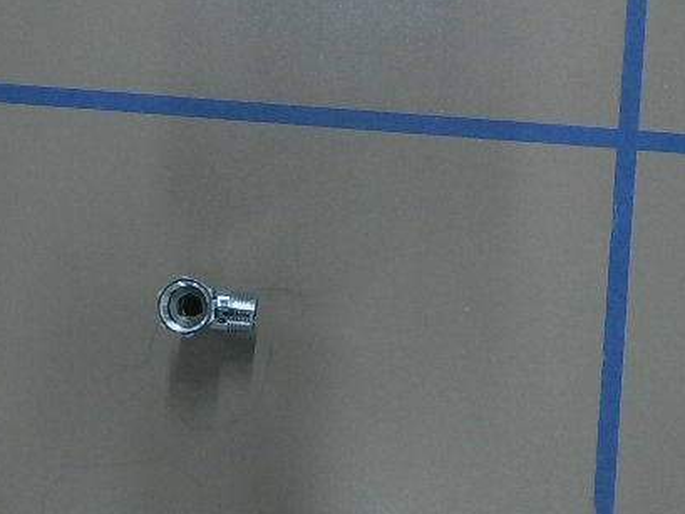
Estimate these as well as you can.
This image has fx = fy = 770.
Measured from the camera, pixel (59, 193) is 39.1 cm away.
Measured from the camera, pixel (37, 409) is 38.3 cm away.
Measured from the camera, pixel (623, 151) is 39.7 cm away.
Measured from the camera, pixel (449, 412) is 38.7 cm away.
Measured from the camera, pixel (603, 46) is 40.0 cm away.
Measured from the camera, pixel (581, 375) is 38.9 cm away.
